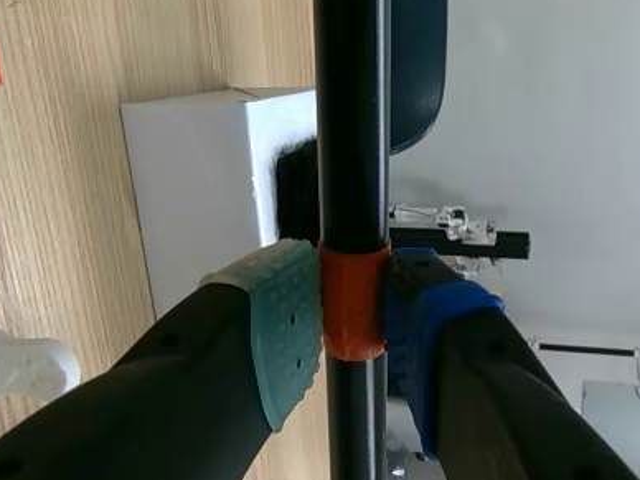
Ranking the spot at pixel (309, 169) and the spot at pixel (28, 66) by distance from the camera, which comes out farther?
The spot at pixel (309, 169).
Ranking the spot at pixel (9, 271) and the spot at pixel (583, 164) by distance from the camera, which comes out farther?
The spot at pixel (583, 164).
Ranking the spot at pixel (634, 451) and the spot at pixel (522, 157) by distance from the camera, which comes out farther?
The spot at pixel (634, 451).
